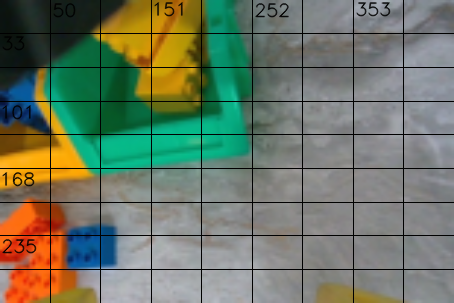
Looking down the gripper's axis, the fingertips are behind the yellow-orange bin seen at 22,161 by 159 millimeters.
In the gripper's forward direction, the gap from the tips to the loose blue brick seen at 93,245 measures 120 millimeters.
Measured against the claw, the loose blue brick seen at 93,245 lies left.
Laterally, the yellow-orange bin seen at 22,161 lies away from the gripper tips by 145 millimeters left.
